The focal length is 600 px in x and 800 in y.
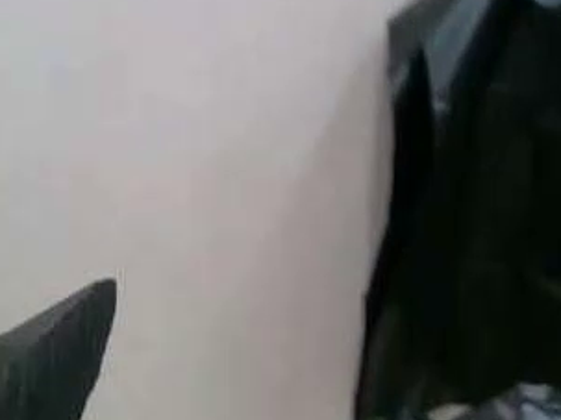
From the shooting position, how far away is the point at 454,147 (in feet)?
1.48

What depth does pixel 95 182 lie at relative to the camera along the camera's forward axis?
0.54 metres

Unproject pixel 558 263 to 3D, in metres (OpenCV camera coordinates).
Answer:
(0.245, 0.036, 0.520)

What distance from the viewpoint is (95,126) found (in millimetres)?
530

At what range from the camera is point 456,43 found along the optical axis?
1.410 feet

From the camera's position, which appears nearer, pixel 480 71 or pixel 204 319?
pixel 480 71

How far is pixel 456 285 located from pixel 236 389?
22.6cm

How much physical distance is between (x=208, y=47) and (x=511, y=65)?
246 millimetres

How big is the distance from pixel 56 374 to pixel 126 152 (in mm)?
449

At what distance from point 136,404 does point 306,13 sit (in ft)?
1.06

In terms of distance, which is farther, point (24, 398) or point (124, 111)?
point (124, 111)

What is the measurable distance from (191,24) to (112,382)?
0.27 m

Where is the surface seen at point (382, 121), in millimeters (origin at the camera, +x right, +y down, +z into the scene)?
(89, -56, 527)

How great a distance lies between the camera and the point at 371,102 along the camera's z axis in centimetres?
52.3

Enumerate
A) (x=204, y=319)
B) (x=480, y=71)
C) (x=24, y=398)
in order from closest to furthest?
(x=24, y=398)
(x=480, y=71)
(x=204, y=319)

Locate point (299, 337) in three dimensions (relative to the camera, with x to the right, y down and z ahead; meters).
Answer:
(0.018, 0.093, 0.574)

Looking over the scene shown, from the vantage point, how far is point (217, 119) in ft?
1.73

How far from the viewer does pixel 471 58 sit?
43.5 cm

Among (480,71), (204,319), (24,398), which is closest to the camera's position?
(24,398)

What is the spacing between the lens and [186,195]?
1.782 ft

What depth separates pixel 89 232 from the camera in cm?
55.1

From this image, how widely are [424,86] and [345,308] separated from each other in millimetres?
191
